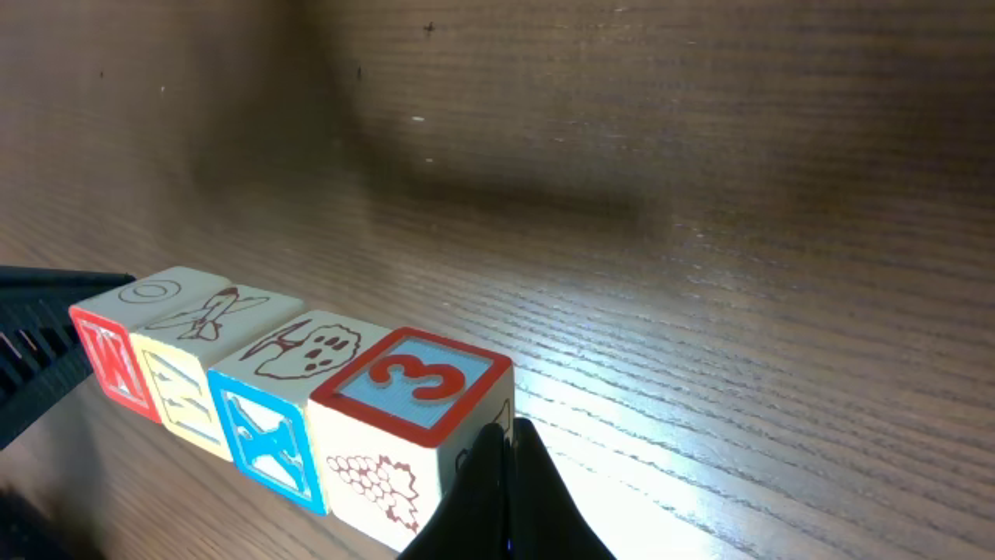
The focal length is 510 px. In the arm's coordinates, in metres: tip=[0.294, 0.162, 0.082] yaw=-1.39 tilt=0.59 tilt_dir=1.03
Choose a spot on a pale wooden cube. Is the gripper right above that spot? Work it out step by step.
Pale wooden cube: at (401, 409)
Going straight down, the gripper lands at: (610, 365)
Offset right in the picture ≈ -0.014 m
Offset up in the picture ≈ 0.011 m, ignoring height (the point only appears below the landing spot because of the viewpoint)
Picture right, in the arm's axes = (cos(yaw), sin(yaw)) = (cos(-1.39), sin(-1.39)) = (0.180, -0.984)
Picture up, in the arm's axes = (-sin(yaw), cos(yaw)) = (0.984, 0.180)
Move = offset right * picture right + offset up * picture up = -0.014 * (0.180, -0.984) + 0.011 * (0.984, 0.180) = (0.008, 0.016) m
New position = tip + move = (0.294, 0.162) + (0.008, 0.016) = (0.302, 0.178) m
Distance to move = sqrt(0.008^2 + 0.016^2) = 0.018 m
Lined up (within 0.02 m)? 0.018 < 0.02, so yes
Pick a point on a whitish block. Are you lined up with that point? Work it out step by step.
Whitish block: at (265, 380)
Going straight down, the gripper lands at: (610, 365)
Offset right in the picture ≈ -0.046 m
Offset up in the picture ≈ 0.014 m, ignoring height (the point only appears below the landing spot because of the viewpoint)
Picture right, in the arm's axes = (cos(yaw), sin(yaw)) = (cos(-1.39), sin(-1.39)) = (0.180, -0.984)
Picture up, in the arm's axes = (-sin(yaw), cos(yaw)) = (0.984, 0.180)
Move = offset right * picture right + offset up * picture up = -0.046 * (0.180, -0.984) + 0.014 * (0.984, 0.180) = (0.005, 0.048) m
New position = tip + move = (0.294, 0.162) + (0.005, 0.048) = (0.299, 0.210) m
Distance to move = sqrt(0.005^2 + 0.048^2) = 0.048 m
Lined up (within 0.02 m)? 0.048 >= 0.02, so no
